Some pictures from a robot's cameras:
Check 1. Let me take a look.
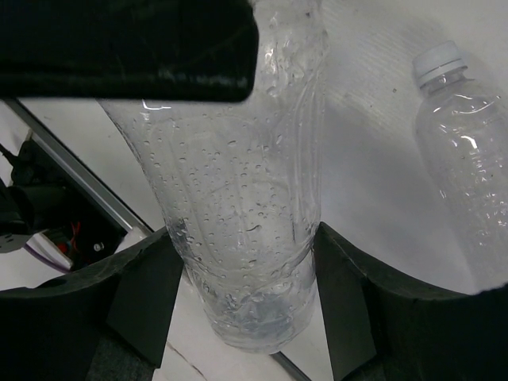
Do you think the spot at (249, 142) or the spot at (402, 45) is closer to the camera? spot at (249, 142)
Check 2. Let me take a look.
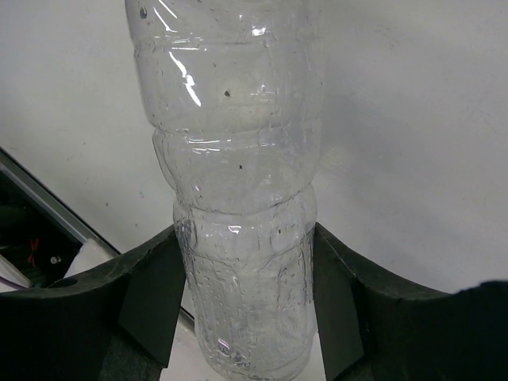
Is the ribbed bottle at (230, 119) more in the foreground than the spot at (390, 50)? yep
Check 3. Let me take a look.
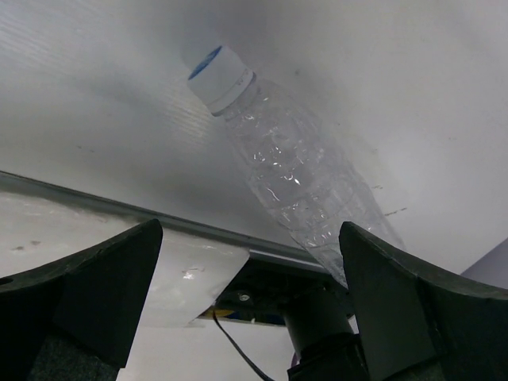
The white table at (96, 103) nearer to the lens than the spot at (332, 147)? yep
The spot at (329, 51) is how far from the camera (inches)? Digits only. 7.4
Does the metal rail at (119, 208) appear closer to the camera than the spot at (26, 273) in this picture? nope
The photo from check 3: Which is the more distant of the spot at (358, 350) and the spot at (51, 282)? spot at (358, 350)
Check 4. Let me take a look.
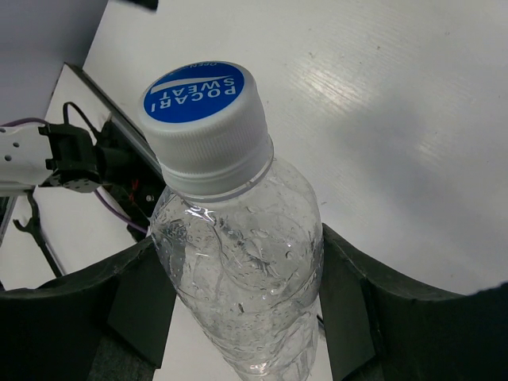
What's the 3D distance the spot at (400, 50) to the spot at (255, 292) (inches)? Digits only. 12.2
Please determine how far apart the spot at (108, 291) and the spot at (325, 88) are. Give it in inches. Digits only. 13.3
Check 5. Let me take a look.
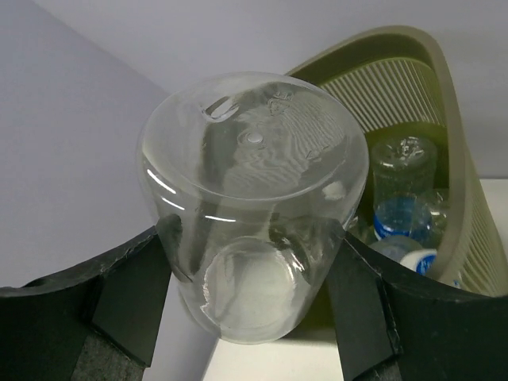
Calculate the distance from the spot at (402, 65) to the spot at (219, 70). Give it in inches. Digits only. 11.1
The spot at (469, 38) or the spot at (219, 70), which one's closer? spot at (469, 38)
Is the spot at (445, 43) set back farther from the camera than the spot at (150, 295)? yep
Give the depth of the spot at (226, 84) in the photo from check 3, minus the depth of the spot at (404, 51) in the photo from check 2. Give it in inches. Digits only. -5.9
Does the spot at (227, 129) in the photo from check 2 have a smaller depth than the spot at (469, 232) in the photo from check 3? yep
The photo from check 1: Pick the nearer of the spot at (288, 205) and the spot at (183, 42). spot at (183, 42)
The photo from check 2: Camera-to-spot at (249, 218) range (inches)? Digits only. 4.9
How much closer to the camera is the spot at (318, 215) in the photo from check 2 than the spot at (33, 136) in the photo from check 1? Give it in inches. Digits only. 3.3
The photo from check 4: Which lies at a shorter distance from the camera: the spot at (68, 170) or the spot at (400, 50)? spot at (400, 50)
